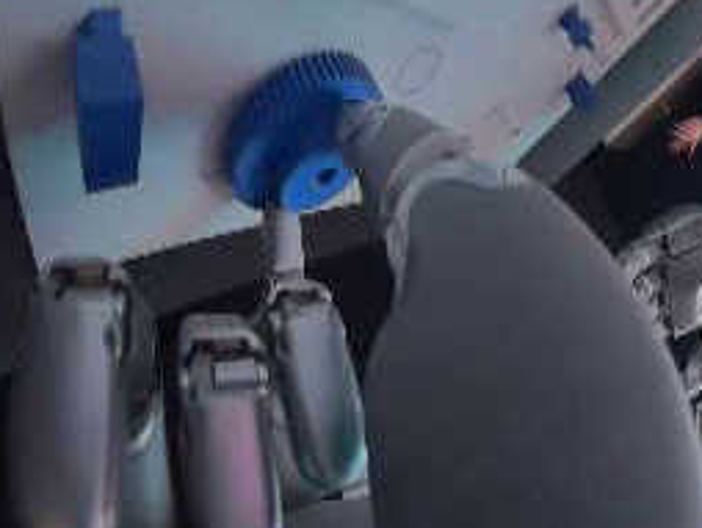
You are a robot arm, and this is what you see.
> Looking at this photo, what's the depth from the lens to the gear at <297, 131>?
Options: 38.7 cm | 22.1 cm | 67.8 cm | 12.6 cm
12.6 cm
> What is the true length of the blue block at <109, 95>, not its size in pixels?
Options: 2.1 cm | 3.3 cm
3.3 cm
